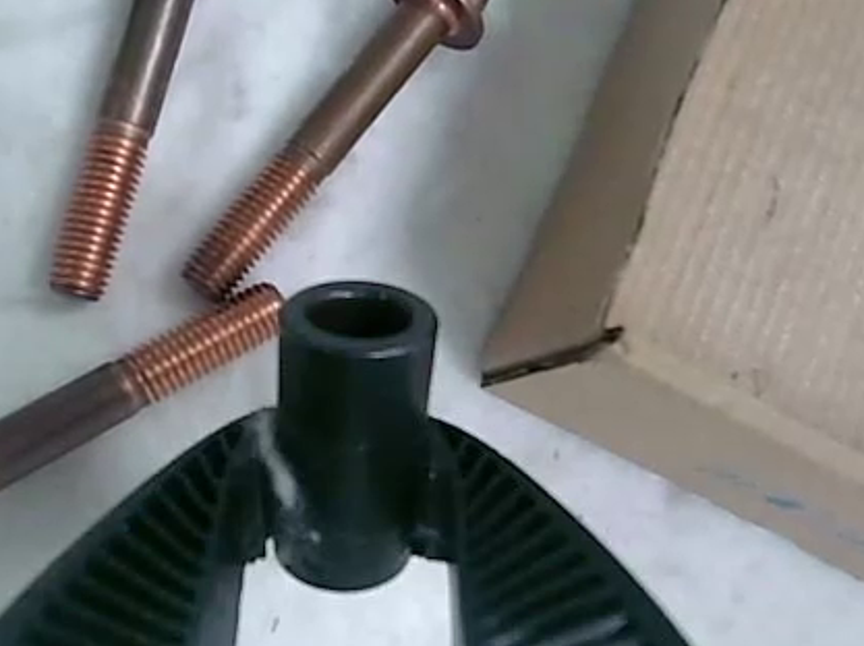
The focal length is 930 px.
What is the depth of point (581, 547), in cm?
10.8
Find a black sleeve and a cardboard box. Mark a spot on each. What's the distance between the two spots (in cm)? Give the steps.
Black sleeve: pixel (353, 419), depth ≈ 11.8 cm
Cardboard box: pixel (836, 181), depth ≈ 21.5 cm
Gap in the image plane ≈ 11.5 cm
Depth gap = 21.5 − 11.8 = 9.7 cm
Total distance = √(gap in the image plane² + depth gap²) = √(11.5² + 9.7²) = 15.0 cm
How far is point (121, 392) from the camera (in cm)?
16.6
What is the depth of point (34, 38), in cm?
17.8
